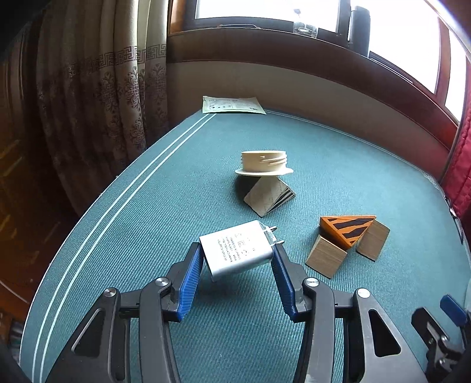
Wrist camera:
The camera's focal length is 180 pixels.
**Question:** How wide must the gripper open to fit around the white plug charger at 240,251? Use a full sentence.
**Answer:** Edge to edge, the white plug charger at 240,251 spans 3.0 centimetres.

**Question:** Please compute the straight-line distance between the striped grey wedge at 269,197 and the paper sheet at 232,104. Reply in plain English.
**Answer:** Straight-line distance, the striped grey wedge at 269,197 to the paper sheet at 232,104: 31.7 centimetres.

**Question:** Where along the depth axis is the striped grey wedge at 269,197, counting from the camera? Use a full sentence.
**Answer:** The striped grey wedge at 269,197 appears at a camera distance of 17.9 centimetres.

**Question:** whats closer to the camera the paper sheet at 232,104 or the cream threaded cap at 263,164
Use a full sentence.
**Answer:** From the camera's viewpoint, the closer of the paper sheet at 232,104 and the cream threaded cap at 263,164 is the cream threaded cap.

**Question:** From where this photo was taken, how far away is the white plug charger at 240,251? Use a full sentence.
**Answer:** The depth of the white plug charger at 240,251 is 11.0 centimetres.

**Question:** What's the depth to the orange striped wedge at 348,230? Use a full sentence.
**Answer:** Along the camera's viewing axis, the orange striped wedge at 348,230 is 13.6 centimetres out.

